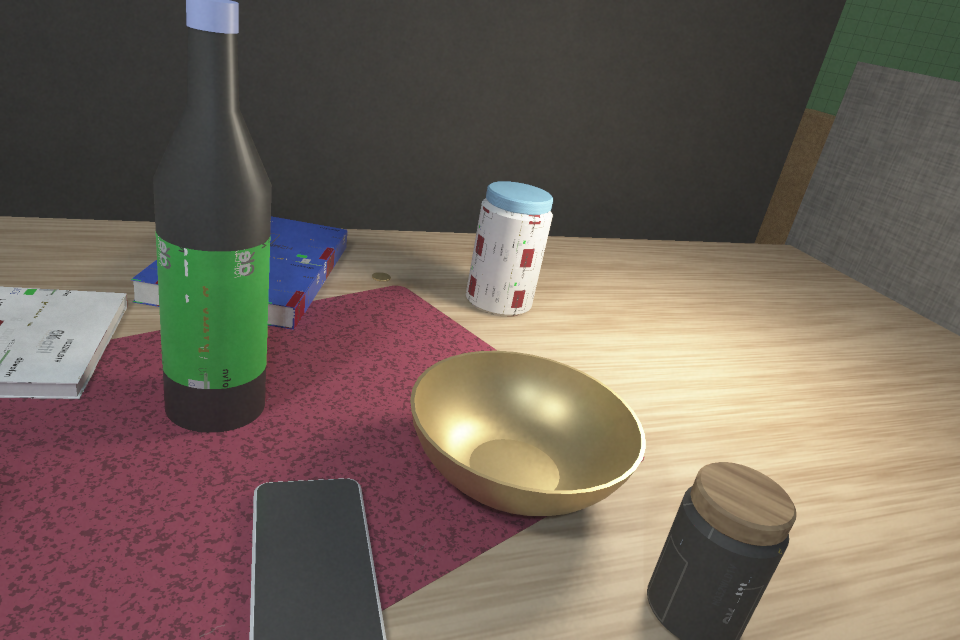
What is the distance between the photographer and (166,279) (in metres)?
0.46

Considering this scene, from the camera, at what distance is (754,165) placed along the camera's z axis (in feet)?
4.17

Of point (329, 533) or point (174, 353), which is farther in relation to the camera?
point (174, 353)

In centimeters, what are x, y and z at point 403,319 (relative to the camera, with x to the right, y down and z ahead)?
(-8.3, -0.1, 72.8)

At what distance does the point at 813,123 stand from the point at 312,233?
6.692 ft

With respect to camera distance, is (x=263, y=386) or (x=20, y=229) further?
(x=20, y=229)

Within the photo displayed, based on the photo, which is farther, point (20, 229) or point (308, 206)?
point (308, 206)

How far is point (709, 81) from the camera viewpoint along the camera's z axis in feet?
3.77

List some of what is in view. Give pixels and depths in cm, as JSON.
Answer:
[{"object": "jar", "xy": [720, 552], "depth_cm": 37.5}]

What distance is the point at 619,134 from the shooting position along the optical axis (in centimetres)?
113.8

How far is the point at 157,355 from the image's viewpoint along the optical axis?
58.9 centimetres

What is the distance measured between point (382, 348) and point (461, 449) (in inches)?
6.75

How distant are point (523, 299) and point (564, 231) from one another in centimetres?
45.6

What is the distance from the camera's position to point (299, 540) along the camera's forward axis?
42.2 centimetres

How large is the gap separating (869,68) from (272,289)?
1.03 m

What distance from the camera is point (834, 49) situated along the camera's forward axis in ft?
10.41

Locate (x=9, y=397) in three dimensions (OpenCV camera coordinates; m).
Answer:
(-0.357, 0.059, 0.506)

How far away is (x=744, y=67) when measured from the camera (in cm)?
115.9
